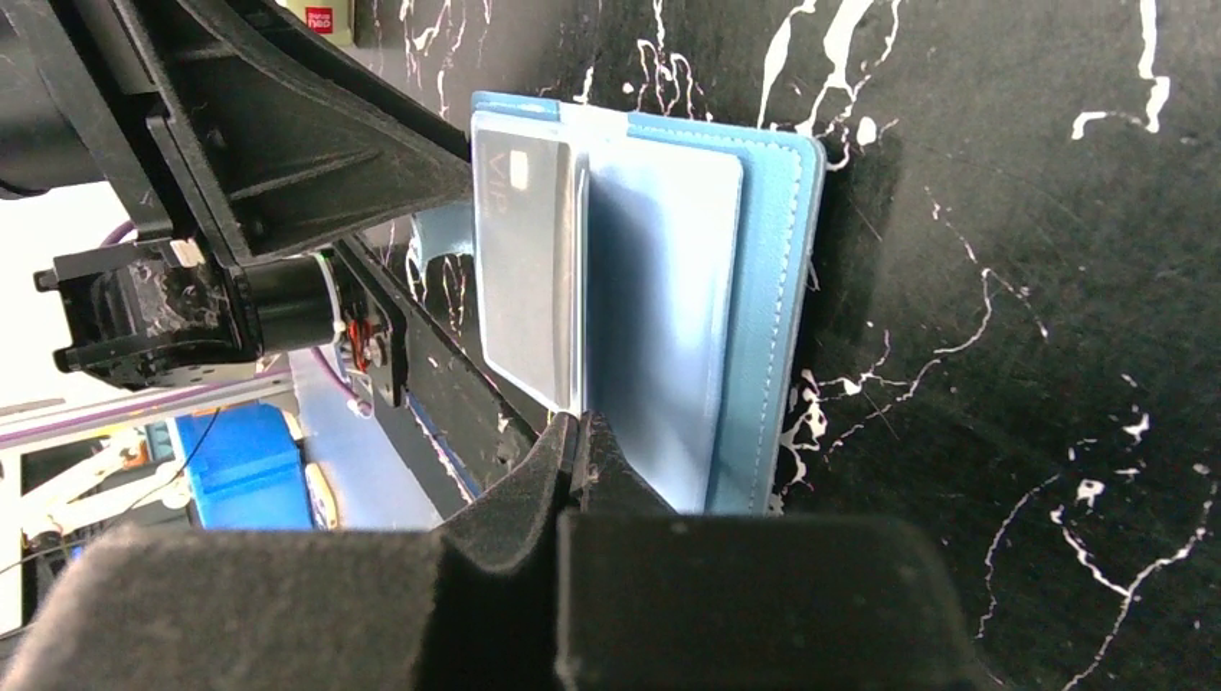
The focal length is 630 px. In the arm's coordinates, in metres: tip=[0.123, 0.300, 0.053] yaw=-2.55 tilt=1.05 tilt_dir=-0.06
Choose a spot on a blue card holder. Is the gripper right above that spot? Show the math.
Blue card holder: at (782, 159)
Going straight down, the gripper lands at: (681, 394)
Gap right in the picture ≈ 0.030 m
Gap up in the picture ≈ 0.061 m
Picture right, in the arm's axes = (cos(yaw), sin(yaw)) = (cos(-2.55), sin(-2.55)) = (-0.830, -0.558)
Picture up, in the arm's axes = (-sin(yaw), cos(yaw)) = (0.558, -0.830)
Move = gap right * picture right + gap up * picture up = 0.030 * (-0.830, -0.558) + 0.061 * (0.558, -0.830) = (0.009, -0.067) m
Goal = tip + move = (0.123, 0.300) + (0.009, -0.067) = (0.132, 0.233) m
Distance to move = sqrt(0.009^2 + (-0.067)^2) = 0.068 m
Lined up (within 0.02 m)? 0.068 >= 0.02, so no
